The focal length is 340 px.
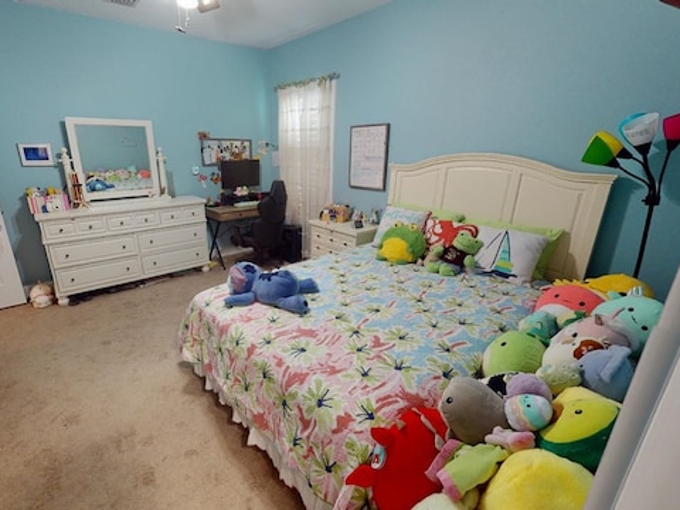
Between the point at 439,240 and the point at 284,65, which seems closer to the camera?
the point at 439,240

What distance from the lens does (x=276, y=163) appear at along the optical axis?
4547mm

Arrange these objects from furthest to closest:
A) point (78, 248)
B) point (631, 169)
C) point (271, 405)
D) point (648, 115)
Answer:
point (78, 248), point (631, 169), point (648, 115), point (271, 405)

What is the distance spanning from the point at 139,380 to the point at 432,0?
3.49 metres

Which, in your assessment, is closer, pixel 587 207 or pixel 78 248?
pixel 587 207

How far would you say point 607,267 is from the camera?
2450 mm

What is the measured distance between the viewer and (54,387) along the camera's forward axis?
1.93 metres

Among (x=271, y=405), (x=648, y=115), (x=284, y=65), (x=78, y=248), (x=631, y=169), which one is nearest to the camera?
(x=271, y=405)

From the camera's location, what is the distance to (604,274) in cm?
248

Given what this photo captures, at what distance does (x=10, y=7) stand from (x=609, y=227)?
4.82 m

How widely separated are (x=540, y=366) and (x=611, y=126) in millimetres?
1692

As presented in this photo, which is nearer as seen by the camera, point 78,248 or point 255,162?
point 78,248

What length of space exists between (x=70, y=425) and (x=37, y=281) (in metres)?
2.17

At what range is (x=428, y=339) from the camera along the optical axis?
1646 millimetres

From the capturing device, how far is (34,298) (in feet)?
9.27

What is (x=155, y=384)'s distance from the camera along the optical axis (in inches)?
80.4

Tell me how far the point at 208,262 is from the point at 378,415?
3238 mm

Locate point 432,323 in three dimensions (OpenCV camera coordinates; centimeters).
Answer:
(44, 34, 178)

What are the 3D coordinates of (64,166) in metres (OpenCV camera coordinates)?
(-2.69, -0.86, 3.00)

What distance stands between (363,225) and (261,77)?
2.45m

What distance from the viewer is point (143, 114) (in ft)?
11.3

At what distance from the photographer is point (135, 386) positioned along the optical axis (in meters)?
2.01

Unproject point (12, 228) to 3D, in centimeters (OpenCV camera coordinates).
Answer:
(-310, -25, 285)
